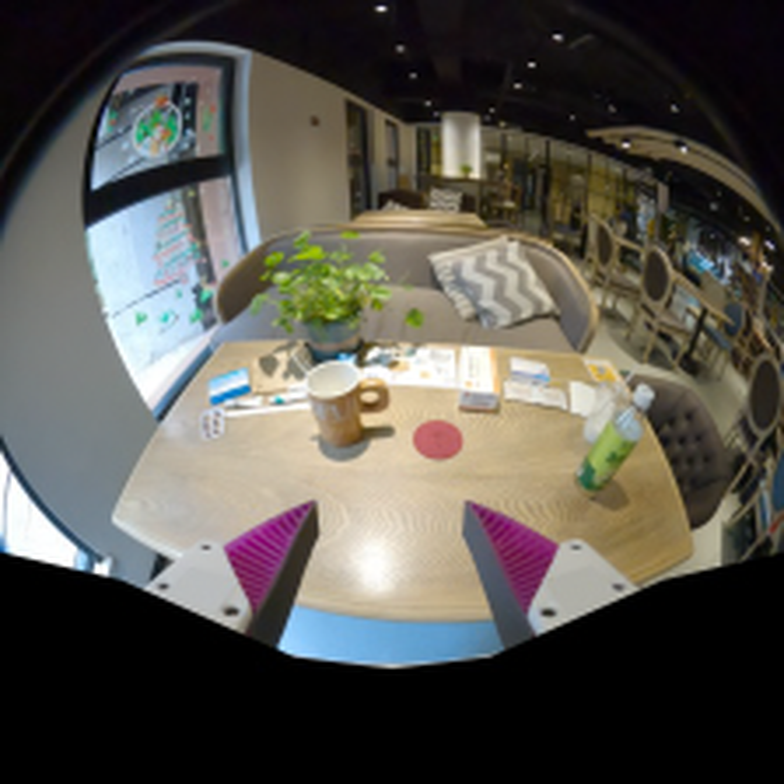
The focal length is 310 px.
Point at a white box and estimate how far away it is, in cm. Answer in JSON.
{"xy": [481, 390], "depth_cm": 56.4}
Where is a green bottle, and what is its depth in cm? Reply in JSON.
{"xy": [621, 435], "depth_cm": 33.9}
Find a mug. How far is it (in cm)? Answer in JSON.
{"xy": [337, 418], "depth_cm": 47.5}
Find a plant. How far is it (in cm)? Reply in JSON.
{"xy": [323, 288], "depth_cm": 59.5}
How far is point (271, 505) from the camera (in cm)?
43.5
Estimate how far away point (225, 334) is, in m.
1.245
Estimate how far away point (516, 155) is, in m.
4.196
